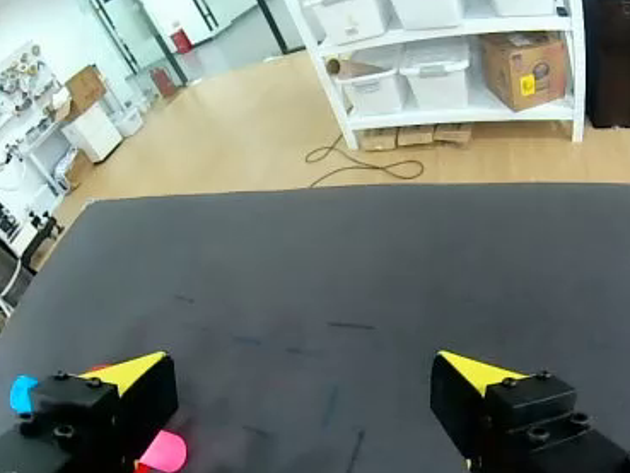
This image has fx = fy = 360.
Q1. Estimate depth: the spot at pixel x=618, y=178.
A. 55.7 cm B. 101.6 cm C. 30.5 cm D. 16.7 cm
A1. B

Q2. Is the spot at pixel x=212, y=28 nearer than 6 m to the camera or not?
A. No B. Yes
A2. B

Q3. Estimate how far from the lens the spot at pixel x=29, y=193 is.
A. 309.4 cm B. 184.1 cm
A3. A

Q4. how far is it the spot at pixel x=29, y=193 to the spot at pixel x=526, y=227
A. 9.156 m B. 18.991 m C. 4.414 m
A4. C

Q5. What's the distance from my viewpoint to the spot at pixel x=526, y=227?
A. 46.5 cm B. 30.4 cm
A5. B

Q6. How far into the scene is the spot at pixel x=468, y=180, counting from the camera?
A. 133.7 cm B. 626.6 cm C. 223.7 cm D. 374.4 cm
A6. A

